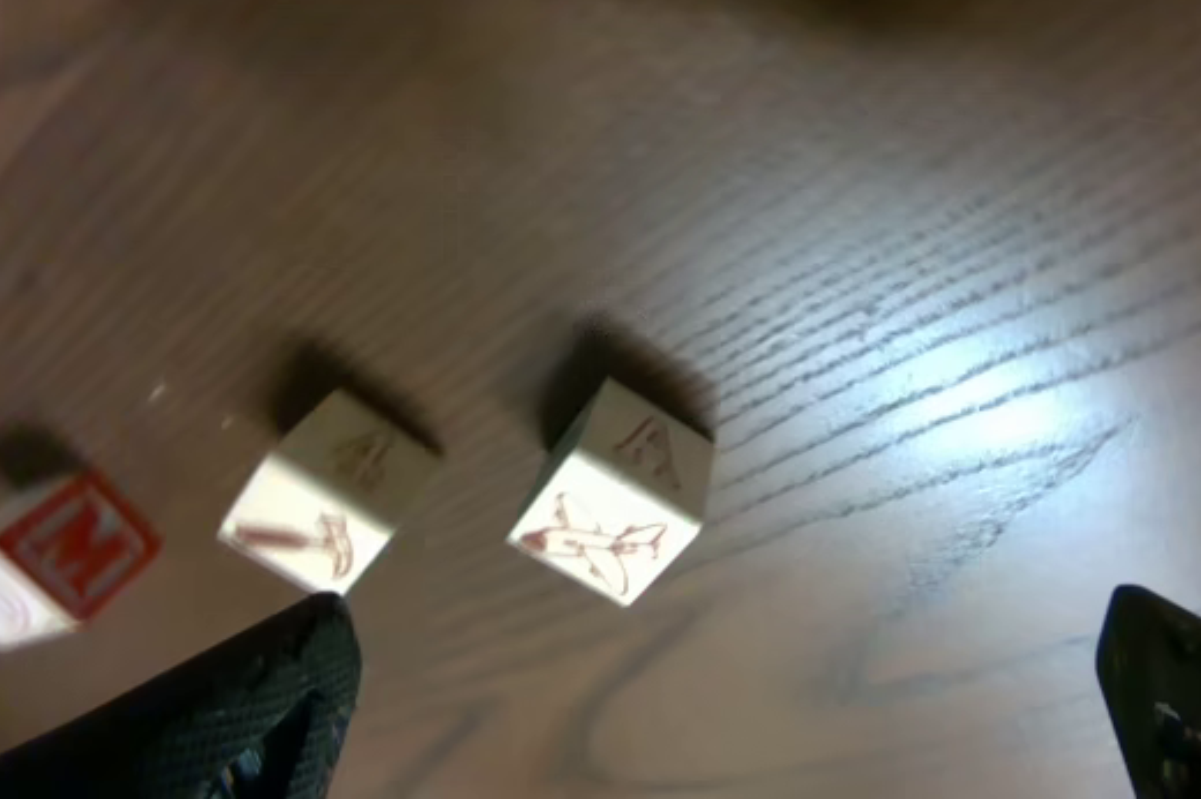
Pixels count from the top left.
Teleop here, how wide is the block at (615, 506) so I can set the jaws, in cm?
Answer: 3.2 centimeters
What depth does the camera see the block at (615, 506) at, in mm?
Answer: 146 millimeters
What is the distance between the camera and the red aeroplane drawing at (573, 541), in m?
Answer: 0.152 meters
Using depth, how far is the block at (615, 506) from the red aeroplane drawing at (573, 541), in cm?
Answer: 1.4 centimeters
